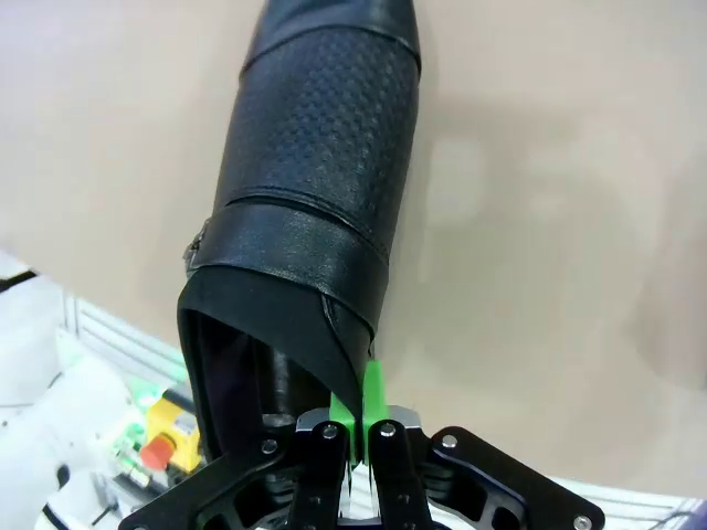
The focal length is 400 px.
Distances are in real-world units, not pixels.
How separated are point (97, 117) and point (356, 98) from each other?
229 mm

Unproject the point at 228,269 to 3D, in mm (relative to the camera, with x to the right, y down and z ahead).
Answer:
(-37, -1, 116)

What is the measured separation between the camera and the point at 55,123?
26.1cm

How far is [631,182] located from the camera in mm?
180

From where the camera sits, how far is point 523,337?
22.3cm

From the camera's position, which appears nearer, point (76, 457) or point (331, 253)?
point (331, 253)

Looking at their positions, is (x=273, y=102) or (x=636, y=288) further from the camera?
(x=636, y=288)

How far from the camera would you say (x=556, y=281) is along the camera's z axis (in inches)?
8.21

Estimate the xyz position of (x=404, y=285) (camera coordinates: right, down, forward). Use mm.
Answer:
(30, 8, 231)

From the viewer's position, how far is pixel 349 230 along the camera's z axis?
0.410 feet

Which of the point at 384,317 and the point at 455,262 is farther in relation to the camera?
the point at 384,317

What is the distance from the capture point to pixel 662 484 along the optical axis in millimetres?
229

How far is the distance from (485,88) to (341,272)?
137 millimetres

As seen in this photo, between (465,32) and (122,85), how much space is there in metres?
0.234

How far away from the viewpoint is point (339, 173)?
0.422 feet

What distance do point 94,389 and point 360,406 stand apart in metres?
0.531

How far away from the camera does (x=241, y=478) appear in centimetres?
8.5

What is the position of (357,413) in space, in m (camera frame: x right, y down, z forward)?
(0.001, 0.041, 0.113)

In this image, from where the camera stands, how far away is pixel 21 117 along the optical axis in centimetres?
27.0

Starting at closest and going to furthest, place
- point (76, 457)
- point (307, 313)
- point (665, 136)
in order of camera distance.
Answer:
1. point (307, 313)
2. point (665, 136)
3. point (76, 457)

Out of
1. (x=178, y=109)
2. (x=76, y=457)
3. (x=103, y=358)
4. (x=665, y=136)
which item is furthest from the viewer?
(x=103, y=358)

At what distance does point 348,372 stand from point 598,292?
0.558ft

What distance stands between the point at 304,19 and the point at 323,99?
0.161ft
